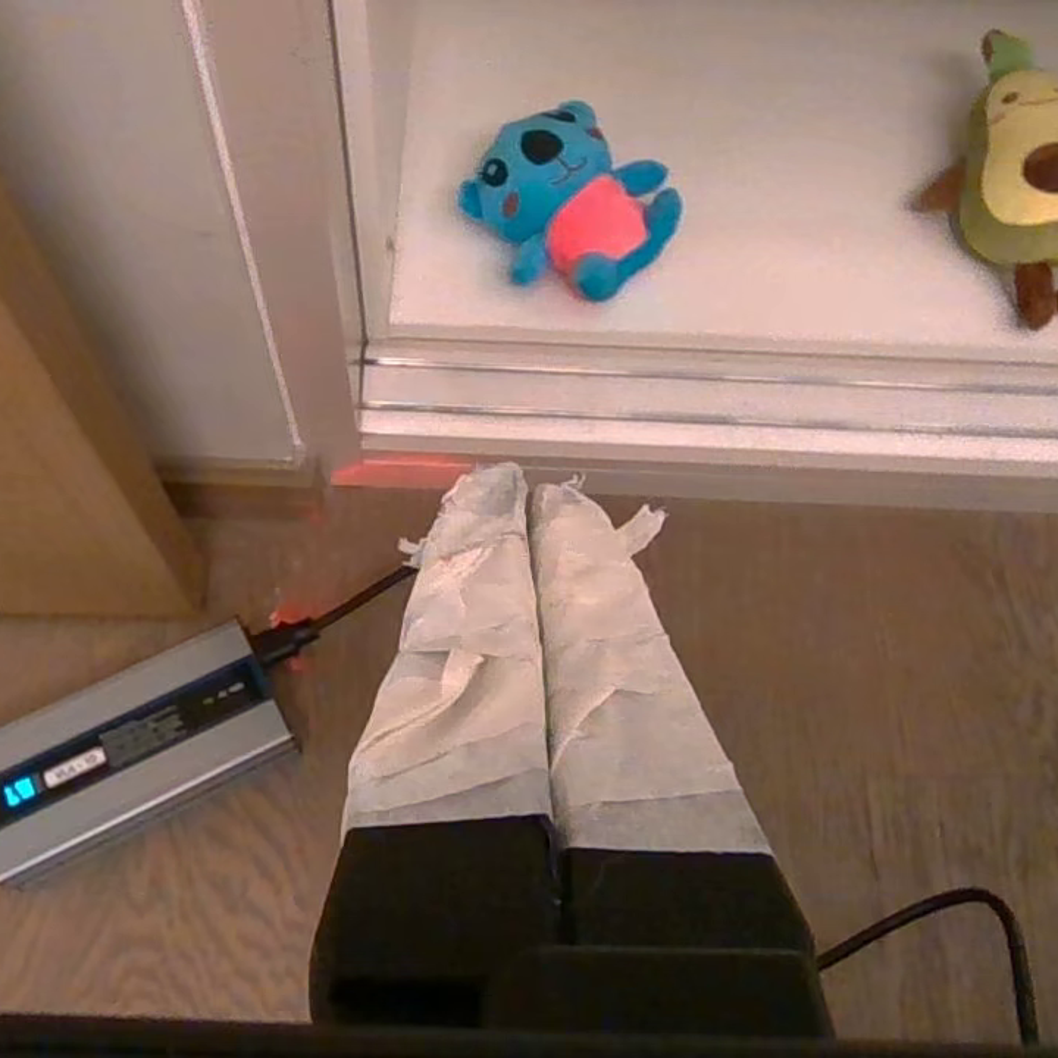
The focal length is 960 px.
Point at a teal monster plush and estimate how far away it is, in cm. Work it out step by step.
Pixel: (551, 196)
Edge pixels: (491, 146), (642, 267)
Span in pixels = sqrt((642 - 491)^2 + (267 - 146)^2) = 193 px
True span: about 15.6 cm
Distance = focal length * true span / span in pixels = 960 * 15.6 / 193 = 77.6 cm
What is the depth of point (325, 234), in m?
0.533
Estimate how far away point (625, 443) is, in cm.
74.3
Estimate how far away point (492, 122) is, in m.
0.865
